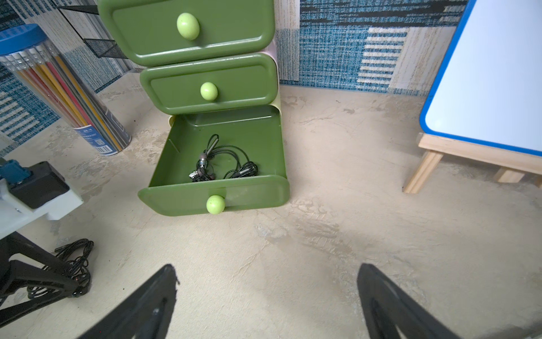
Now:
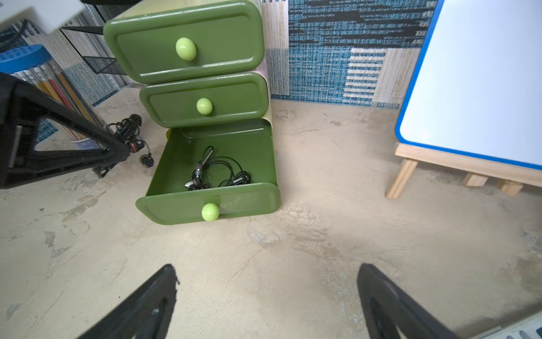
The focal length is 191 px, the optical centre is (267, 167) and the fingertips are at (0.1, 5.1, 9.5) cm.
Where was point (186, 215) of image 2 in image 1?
[190, 207]
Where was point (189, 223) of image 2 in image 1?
[193, 215]
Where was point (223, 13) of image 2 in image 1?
out of view
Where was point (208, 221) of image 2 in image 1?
[213, 214]
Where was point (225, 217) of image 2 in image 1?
[231, 210]
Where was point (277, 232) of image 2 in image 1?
[286, 226]
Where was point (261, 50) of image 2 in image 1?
[271, 28]
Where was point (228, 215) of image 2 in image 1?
[234, 208]
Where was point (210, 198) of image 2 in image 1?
[215, 190]
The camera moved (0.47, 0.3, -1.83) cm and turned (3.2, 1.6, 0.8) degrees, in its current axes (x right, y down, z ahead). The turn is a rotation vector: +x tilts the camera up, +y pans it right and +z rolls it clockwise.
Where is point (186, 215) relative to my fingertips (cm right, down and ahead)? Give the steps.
Match in image 1: (190, 207)
Lens distortion: small
Without the rotation = (190, 207) rotated by (-3.2, -1.6, -0.8) degrees = (183, 220)
Disparity in y = 220 - 215 = 5 px, too small to triangulate
Depth ~ 28.8 cm
Right of the camera ~ -12.3 cm
Down from the camera ~ 6.7 cm
From the fingertips = (right, down, depth) - fingertips = (-12.3, 6.7, 28.8) - (0.1, 5.1, 9.5) = (-12.4, 1.6, 19.3) cm
Between the fingers? no
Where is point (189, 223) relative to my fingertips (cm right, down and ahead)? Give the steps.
Match in image 1: (193, 215)
Lens distortion: small
Without the rotation = (193, 215) rotated by (-3.2, -1.6, -0.8) degrees = (186, 228)
Disparity in y = 228 - 223 = 5 px, too small to triangulate
Depth ~ 31.0 cm
Right of the camera ~ -12.8 cm
Down from the camera ~ 8.4 cm
From the fingertips = (right, down, depth) - fingertips = (-12.8, 8.4, 31.0) - (0.1, 5.1, 9.5) = (-12.9, 3.3, 21.5) cm
Between the fingers? no
